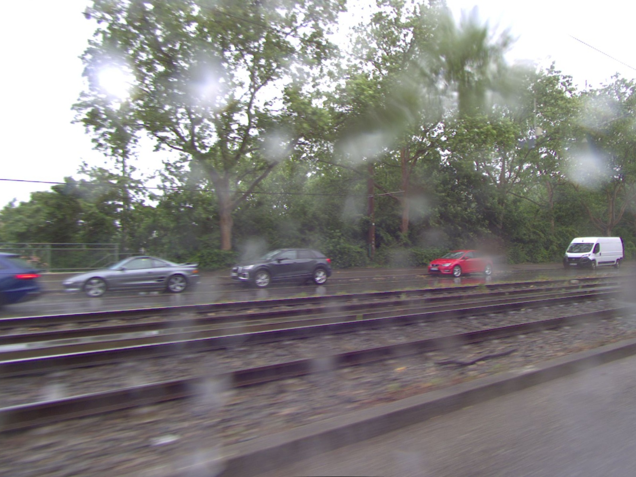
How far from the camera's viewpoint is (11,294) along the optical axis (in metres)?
9.33

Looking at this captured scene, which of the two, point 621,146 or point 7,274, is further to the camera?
point 621,146

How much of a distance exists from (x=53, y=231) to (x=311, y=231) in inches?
509

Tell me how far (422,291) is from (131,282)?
30.7 feet

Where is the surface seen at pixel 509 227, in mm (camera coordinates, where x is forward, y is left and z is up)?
(34775, -17533, 980)

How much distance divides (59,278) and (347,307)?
23.1ft

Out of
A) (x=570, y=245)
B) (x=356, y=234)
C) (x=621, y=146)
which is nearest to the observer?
(x=356, y=234)

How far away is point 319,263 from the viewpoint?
16724 mm

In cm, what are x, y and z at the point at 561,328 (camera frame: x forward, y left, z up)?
(636, -410, -147)

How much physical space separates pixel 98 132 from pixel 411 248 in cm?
1929

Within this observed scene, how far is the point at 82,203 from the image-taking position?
20755mm

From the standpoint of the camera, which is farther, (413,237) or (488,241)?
(488,241)

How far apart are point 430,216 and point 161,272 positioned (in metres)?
19.8

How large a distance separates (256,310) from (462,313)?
13.8 ft

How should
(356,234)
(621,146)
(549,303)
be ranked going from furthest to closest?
1. (621,146)
2. (356,234)
3. (549,303)

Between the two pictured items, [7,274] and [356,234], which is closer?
[7,274]

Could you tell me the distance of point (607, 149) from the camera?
3572cm

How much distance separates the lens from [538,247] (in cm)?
3452

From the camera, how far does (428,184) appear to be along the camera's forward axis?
27.1 m

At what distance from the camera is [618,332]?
5.76 meters

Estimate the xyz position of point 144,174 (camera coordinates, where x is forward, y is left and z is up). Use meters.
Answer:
(25.86, 11.05, 3.93)

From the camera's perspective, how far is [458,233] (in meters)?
30.2

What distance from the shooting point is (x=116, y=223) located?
22387 millimetres
